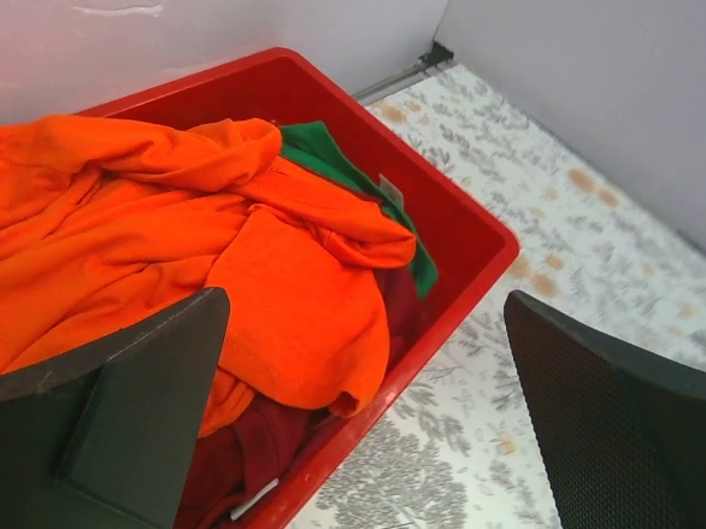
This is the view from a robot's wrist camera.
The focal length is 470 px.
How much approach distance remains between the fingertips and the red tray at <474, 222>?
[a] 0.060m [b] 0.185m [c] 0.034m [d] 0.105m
b
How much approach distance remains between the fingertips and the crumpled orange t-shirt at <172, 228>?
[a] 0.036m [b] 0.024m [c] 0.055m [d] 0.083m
d
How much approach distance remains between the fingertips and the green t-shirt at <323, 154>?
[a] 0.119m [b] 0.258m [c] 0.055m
b
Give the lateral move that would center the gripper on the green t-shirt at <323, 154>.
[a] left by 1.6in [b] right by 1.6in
a
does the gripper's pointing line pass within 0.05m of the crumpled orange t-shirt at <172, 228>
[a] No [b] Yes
a
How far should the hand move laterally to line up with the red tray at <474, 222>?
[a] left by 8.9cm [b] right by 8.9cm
b
